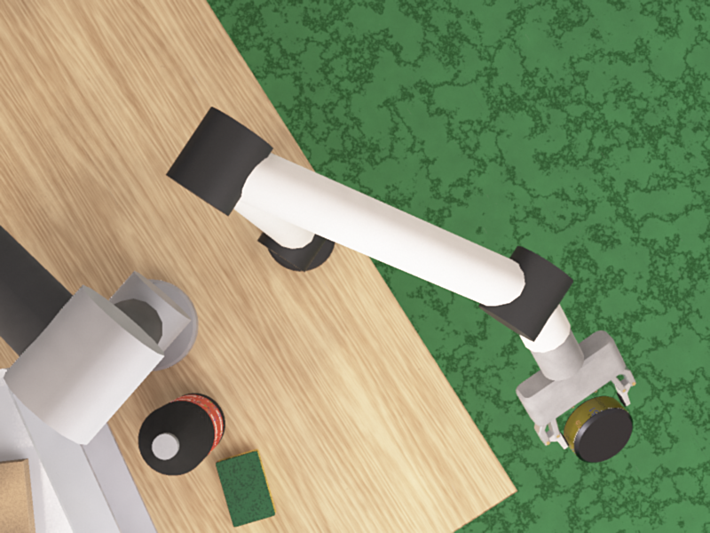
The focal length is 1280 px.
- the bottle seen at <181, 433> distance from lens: 1.55 m
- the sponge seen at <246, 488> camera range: 1.79 m
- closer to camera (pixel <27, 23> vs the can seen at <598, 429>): the can seen at <598, 429>
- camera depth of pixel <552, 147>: 2.78 m
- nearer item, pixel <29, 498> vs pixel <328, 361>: pixel <29, 498>
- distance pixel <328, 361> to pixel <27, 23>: 0.65 m
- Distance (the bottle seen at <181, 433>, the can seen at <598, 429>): 0.52 m
